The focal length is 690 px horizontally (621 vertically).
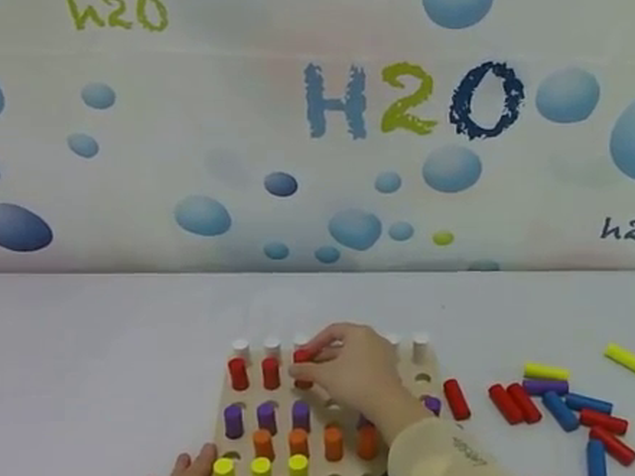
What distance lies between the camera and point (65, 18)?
58.9 cm

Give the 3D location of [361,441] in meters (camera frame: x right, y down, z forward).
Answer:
(0.036, 0.181, 0.549)

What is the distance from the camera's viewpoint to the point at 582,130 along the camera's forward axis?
641mm

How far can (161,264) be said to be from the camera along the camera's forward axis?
777 mm

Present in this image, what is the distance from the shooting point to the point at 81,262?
0.782 metres

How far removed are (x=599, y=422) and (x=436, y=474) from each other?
10.07 inches

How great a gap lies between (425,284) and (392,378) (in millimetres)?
260

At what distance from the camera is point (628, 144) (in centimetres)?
64.9

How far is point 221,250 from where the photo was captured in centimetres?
77.0

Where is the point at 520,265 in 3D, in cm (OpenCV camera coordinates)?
(23.1, 3.5, 76.4)

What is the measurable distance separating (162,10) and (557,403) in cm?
49.5

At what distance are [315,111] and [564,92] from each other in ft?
0.747

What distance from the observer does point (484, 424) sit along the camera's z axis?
0.576m

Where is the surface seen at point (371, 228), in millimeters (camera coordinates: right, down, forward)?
(59, -11, 740)

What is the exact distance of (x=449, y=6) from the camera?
0.560 m

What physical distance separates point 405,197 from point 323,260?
0.130 metres

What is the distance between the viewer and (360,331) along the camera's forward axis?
21.73 inches
